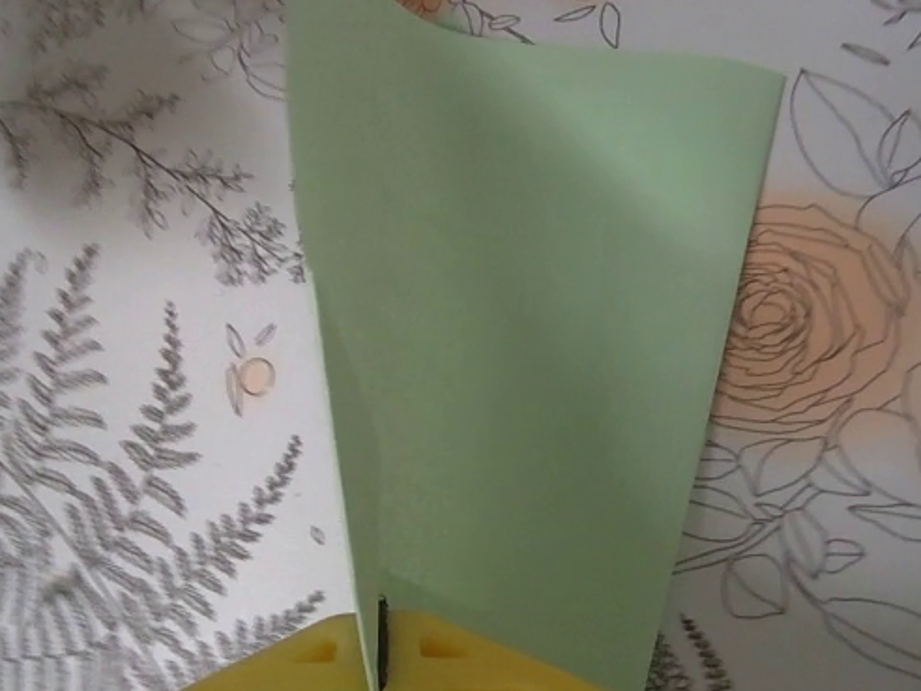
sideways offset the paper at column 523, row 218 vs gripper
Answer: right 0.026 m
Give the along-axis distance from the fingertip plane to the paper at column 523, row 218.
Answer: 0.058 m
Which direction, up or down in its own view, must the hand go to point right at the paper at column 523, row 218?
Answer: up
